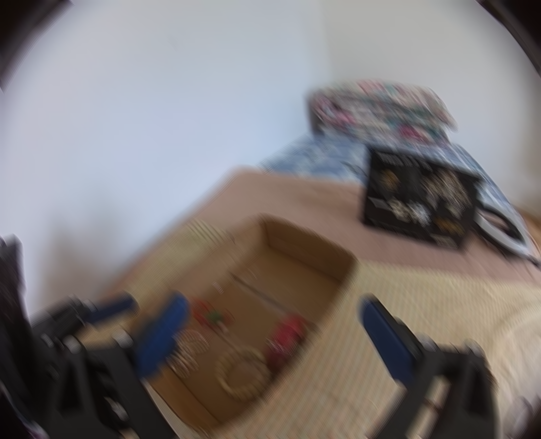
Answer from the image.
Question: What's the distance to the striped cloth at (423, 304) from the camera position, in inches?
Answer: approx. 8.8in

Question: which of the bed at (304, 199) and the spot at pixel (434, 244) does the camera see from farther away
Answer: the bed at (304, 199)

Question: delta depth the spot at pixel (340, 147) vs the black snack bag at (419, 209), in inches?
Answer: approx. 20.3in

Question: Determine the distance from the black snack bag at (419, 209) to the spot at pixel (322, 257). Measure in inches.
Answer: approx. 8.1in

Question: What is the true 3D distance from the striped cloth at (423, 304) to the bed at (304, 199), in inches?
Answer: approx. 13.3in

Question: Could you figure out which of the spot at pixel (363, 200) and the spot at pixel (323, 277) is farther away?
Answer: the spot at pixel (363, 200)

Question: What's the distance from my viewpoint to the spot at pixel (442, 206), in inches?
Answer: approx. 10.8in

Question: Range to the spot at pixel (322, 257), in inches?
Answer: approx. 11.1in

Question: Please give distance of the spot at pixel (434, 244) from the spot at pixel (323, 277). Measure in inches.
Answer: approx. 9.5in

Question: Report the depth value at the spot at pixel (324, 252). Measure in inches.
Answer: approx. 10.8in

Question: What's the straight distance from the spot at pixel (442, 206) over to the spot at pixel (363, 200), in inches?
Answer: approx. 6.0in

